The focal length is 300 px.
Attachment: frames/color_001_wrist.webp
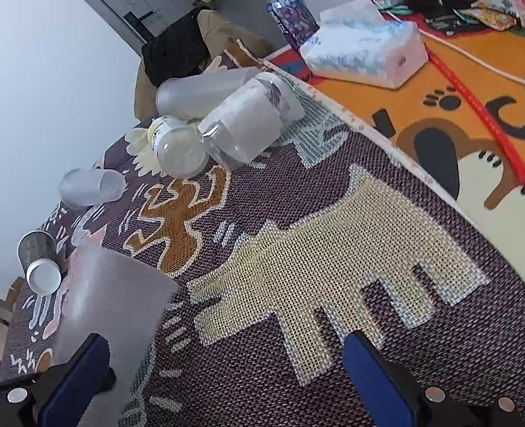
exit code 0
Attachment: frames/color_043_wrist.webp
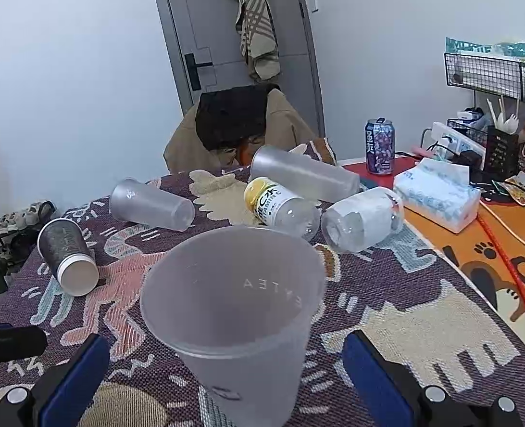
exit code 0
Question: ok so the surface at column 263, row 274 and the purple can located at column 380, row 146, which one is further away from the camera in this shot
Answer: purple can located at column 380, row 146

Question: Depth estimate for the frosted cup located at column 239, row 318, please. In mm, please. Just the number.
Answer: 181

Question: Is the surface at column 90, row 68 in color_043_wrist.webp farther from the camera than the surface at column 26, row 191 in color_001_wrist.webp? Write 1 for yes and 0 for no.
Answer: 0

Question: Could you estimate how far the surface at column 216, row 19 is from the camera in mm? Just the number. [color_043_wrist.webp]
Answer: 1482

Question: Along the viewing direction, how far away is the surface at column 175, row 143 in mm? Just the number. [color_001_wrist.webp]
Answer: 331

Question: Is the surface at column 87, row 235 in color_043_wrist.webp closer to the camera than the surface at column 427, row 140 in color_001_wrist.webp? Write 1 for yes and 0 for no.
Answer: 0

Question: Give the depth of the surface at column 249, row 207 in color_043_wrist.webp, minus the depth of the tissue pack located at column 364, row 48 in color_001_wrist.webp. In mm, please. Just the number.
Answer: 200

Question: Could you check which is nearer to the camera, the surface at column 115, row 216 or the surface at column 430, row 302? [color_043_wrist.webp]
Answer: surface at column 430, row 302

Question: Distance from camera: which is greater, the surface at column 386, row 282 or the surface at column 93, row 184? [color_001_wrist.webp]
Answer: surface at column 93, row 184

